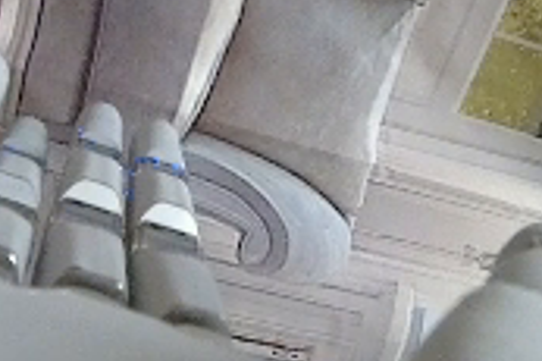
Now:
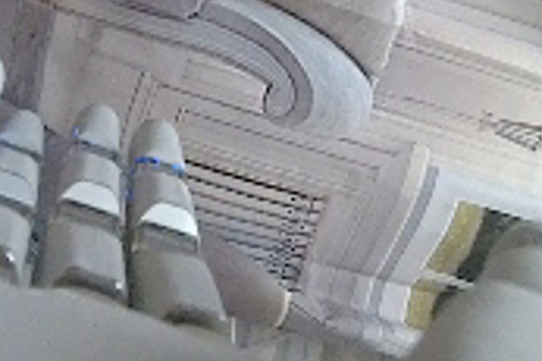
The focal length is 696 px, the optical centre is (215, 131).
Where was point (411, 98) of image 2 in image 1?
[391, 237]
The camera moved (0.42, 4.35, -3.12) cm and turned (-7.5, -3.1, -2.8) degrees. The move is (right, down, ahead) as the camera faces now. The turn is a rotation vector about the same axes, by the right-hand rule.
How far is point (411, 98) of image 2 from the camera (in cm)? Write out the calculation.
Match in image 1: (391, 237)
Lens distortion: small, but non-square pixels can throw off triangulation
Estimated depth ≈ 66.4 cm
